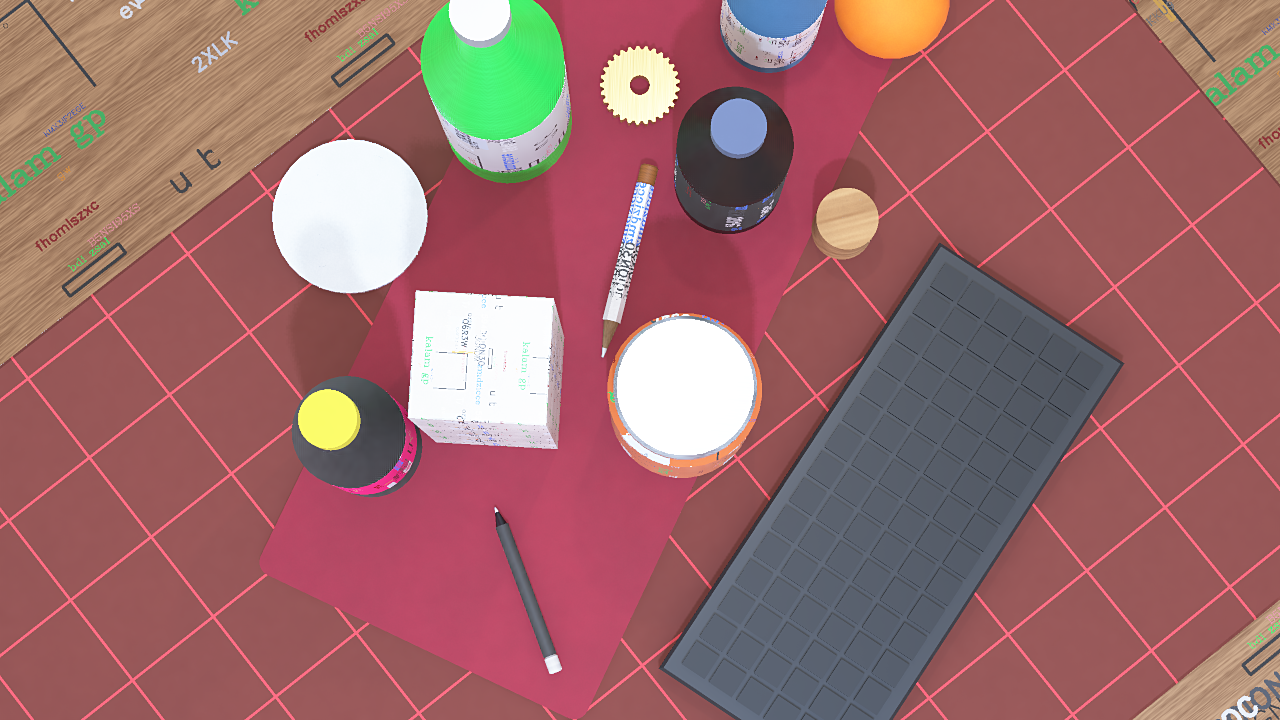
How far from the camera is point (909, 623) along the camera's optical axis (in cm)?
161.4

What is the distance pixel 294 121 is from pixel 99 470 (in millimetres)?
916

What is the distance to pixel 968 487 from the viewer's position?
1.618m

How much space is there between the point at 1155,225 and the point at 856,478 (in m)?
0.237

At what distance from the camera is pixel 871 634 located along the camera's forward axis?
1.613 m

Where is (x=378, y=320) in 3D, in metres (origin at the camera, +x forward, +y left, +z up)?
(1.642, 0.155, 0.023)

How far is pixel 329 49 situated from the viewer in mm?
2514

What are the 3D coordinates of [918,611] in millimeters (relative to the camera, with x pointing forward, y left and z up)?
(1611, -162, -147)

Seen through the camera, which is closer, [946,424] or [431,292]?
[431,292]

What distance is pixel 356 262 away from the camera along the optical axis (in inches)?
64.63

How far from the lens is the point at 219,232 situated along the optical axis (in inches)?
64.94

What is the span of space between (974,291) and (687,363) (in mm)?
221

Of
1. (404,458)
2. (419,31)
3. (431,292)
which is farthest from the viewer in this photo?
(419,31)

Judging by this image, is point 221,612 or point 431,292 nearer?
point 431,292

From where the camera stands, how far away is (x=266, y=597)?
1.629 meters

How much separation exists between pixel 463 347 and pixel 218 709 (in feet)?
1.059

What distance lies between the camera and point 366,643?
162.7 centimetres
